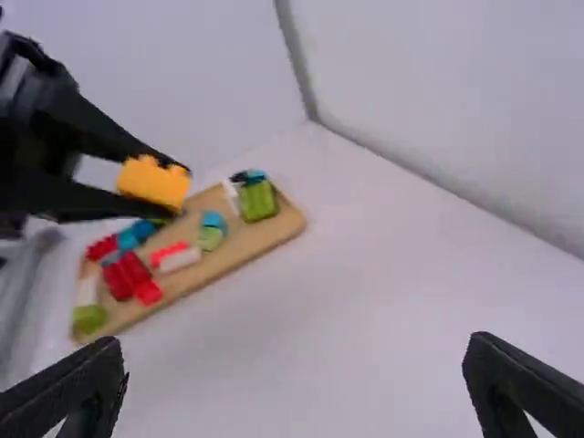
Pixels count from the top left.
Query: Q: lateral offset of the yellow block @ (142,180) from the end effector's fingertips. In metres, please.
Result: Left by 0.07m
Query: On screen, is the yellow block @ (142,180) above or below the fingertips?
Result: Above
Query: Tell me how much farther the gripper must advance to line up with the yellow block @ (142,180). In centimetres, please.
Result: 9cm
